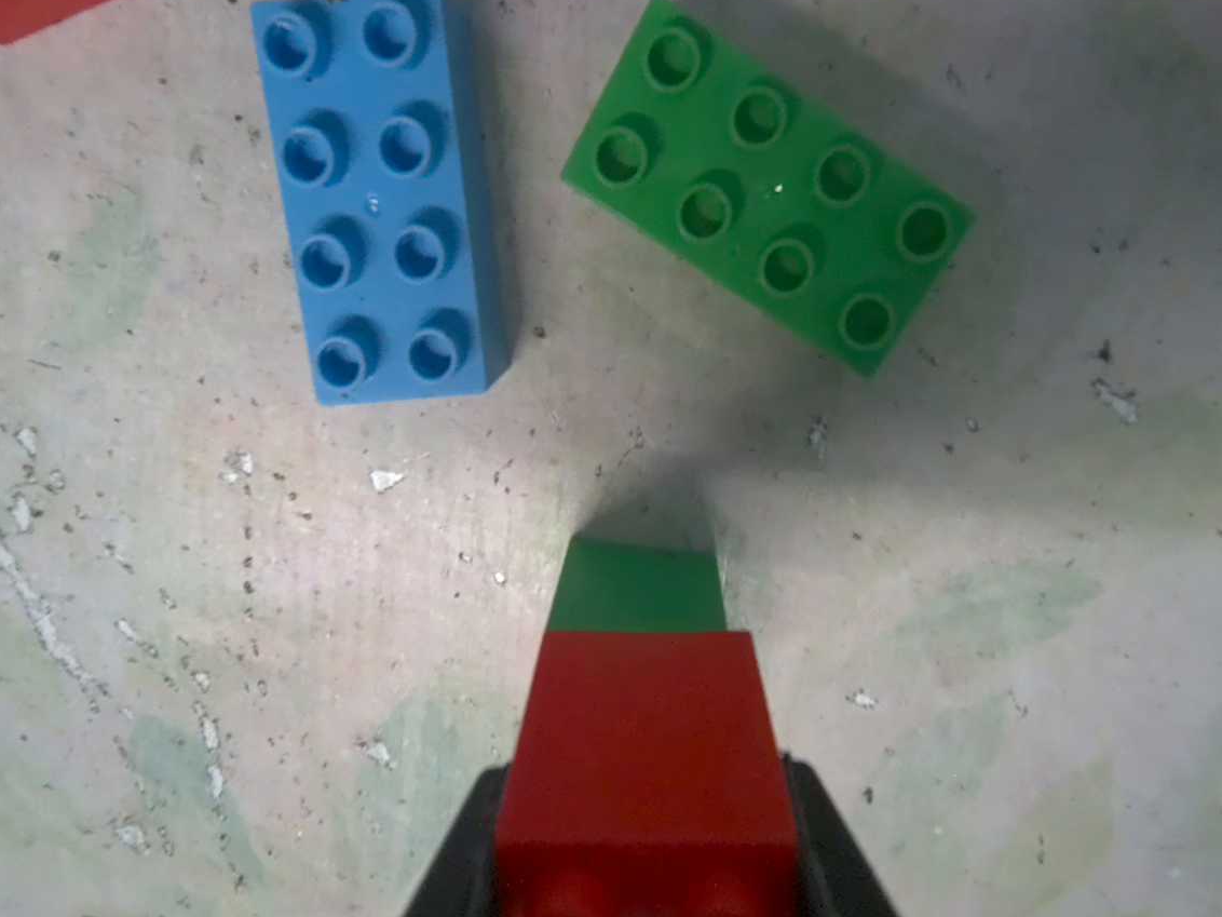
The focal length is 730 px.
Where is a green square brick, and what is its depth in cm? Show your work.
Position in the image: (636, 589)
Edge pixels: (558, 583), (721, 588)
Apparent span = sqrt((721 - 558)^2 + (588 - 583)^2) = 163 px
Actual span ≈ 3.2 cm
Distance from the camera = focal length * actual span / apparent span = 730 * 3.2 / 163 = 14.3 cm
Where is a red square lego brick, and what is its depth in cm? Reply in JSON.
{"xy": [645, 742], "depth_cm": 8.5}
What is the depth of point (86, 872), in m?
0.178
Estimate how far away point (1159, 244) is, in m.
0.140
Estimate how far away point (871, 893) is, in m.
0.070
